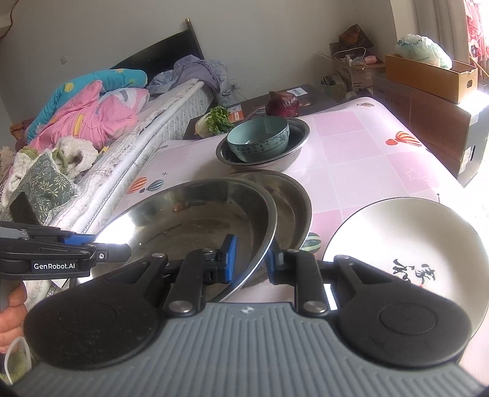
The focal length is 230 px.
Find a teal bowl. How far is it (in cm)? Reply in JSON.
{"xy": [253, 146], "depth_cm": 36.2}
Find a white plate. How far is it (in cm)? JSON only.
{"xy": [437, 251], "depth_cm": 17.7}
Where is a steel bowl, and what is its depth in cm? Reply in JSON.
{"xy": [189, 216], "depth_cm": 21.5}
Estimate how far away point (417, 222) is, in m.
0.200
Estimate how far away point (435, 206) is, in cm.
19.0
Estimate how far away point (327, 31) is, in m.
1.446
